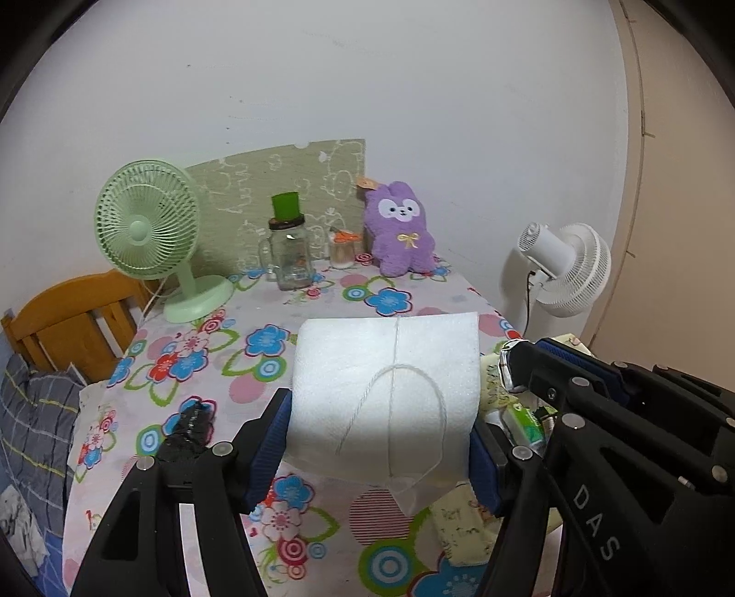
Jaw opening for the purple plush bunny seen at (402, 230)?

0.118 m.

Distance of the purple plush bunny seen at (402, 230) from the lens?

0.546 m.

Using depth, how far is the purple plush bunny seen at (402, 230) from the green desk fan seen at (152, 230)?

0.461 m.

In terms of distance to the camera, which is greater: the small jar seen at (342, 250) or the folded white foam sheet seen at (386, 391)?

The small jar.

